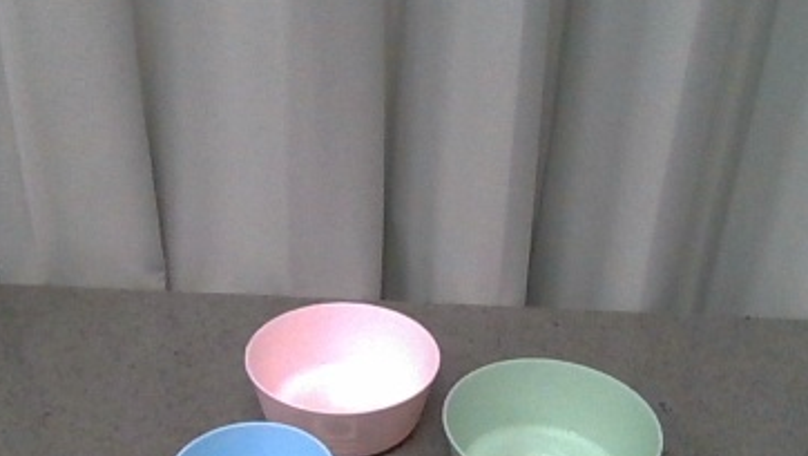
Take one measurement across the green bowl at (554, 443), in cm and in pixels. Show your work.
True span: about 11.6 cm
Edge pixels: (451, 449), (661, 449)
Apparent span = 661 - 451 = 210 px
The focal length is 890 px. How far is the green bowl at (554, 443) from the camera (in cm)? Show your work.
Distance = focal length * true span / apparent span = 890 * 11.6 / 210 = 49.2 cm
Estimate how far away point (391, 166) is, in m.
0.674
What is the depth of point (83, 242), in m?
0.697
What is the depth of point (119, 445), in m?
0.549
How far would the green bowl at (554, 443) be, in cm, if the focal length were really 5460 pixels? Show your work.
Distance = focal length * true span / apparent span = 5460 * 11.6 / 210 = 301.6 cm
